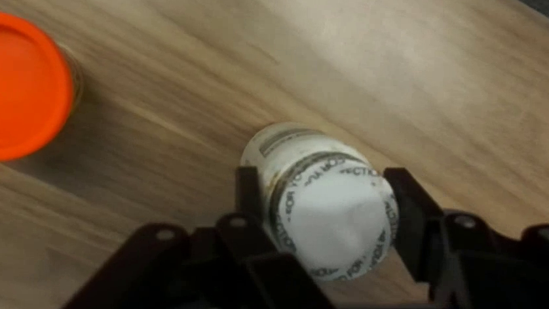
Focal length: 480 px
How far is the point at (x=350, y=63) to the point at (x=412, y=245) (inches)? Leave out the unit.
4.3
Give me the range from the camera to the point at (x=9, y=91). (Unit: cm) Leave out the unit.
15.8
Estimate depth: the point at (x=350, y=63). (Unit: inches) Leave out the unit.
9.0
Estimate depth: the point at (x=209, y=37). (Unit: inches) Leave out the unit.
8.5
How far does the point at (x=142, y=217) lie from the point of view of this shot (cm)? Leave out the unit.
22.6
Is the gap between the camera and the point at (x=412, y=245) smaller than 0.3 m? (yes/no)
Yes.
